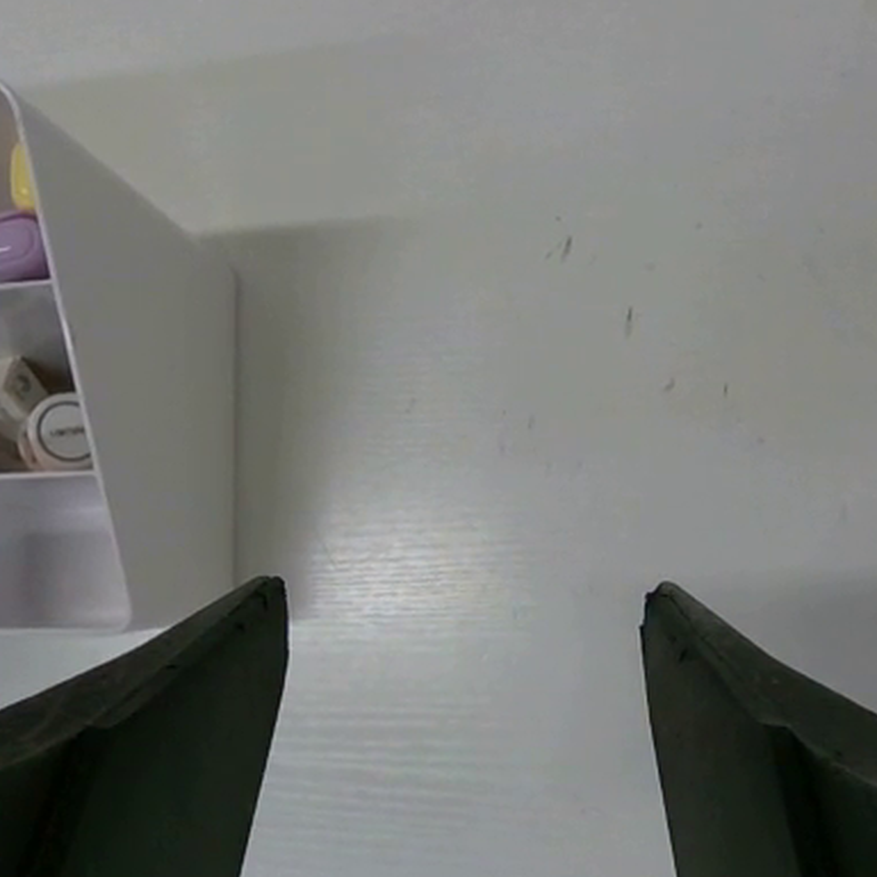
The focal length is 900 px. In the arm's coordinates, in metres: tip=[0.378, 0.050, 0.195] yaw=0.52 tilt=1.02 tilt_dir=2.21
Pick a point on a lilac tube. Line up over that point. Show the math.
Lilac tube: pixel (1, 244)
Going straight down, the gripper lands at: (576, 605)
Gap right in the image ≈ -0.140 m
Gap up in the image ≈ 0.094 m
Image right, in the arm's axes = (cos(yaw), sin(yaw)) = (cos(0.52), sin(0.52)) = (0.868, 0.497)
Image up, in the arm's axes = (-sin(yaw), cos(yaw)) = (-0.497, 0.868)
Move = gap right × image right + gap up × image up = -0.140 × (0.868, 0.497) + 0.094 × (-0.497, 0.868) = (-0.168, 0.012) m
Goal = tip + move = (0.378, 0.050) + (-0.168, 0.012) = (0.210, 0.062) m
Distance to move = √((-0.168)² + 0.012²) = 0.168 m
Lined up already (within 0.02 m)? 0.168 ≥ 0.02, so no
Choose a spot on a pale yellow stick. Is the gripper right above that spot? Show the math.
Pale yellow stick: pixel (14, 417)
Going straight down, the gripper lands at: (576, 605)
Gap right in the image ≈ -0.193 m
Gap up in the image ≈ 0.065 m
Image right, in the arm's axes = (cos(yaw), sin(yaw)) = (cos(0.52), sin(0.52)) = (0.868, 0.497)
Image up, in the arm's axes = (-sin(yaw), cos(yaw)) = (-0.497, 0.868)
Move = gap right × image right + gap up × image up = -0.193 × (0.868, 0.497) + 0.065 × (-0.497, 0.868) = (-0.200, -0.040) m
Goal = tip + move = (0.378, 0.050) + (-0.200, -0.040) = (0.178, 0.010) m
Distance to move = √((-0.200)² + (-0.040)²) = 0.204 m
Lined up (within 0.02 m)? 0.204 ≥ 0.02, so no
